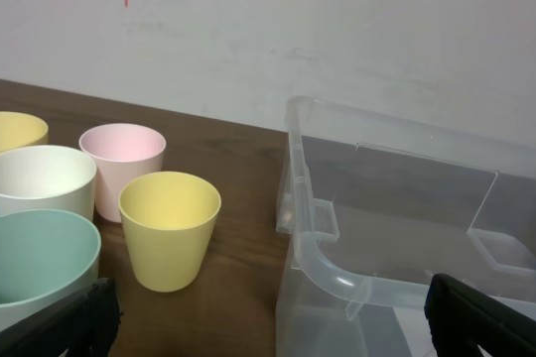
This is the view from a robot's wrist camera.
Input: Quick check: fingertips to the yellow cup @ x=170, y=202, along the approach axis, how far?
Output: 18.3cm
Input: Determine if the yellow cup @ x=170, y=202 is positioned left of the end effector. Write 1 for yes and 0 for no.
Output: 1
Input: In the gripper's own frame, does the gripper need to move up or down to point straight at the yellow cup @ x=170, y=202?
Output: down
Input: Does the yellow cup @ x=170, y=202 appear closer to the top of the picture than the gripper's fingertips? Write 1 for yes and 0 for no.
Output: 1
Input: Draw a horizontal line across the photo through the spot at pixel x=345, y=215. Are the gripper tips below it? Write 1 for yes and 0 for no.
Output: 1
